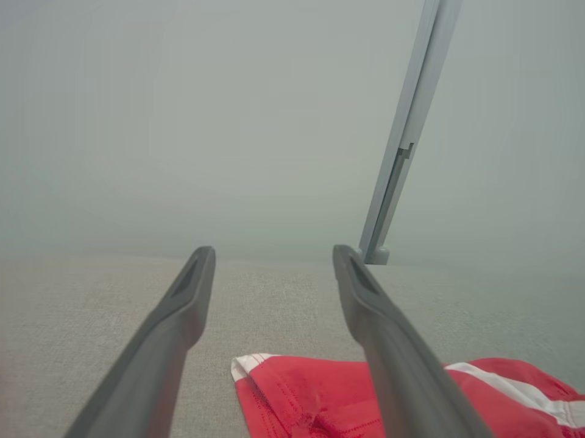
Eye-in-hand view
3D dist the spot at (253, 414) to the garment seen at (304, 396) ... 3.9 centimetres.
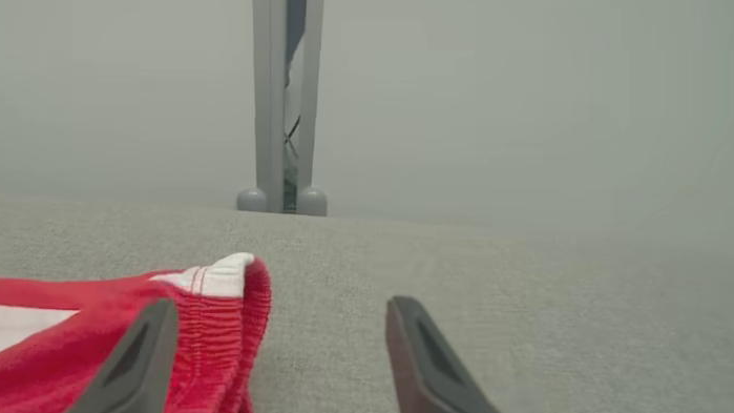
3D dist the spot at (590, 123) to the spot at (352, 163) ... 26.7 centimetres.
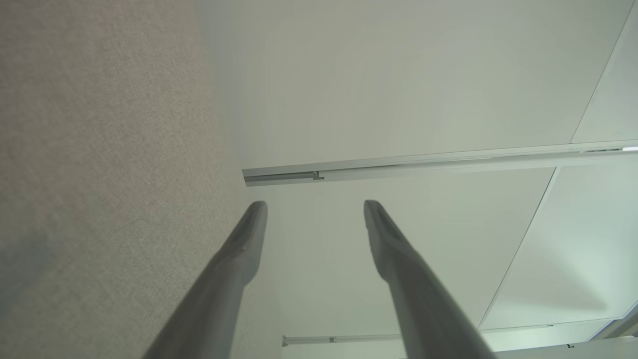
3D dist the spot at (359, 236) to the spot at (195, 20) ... 78.2 centimetres.
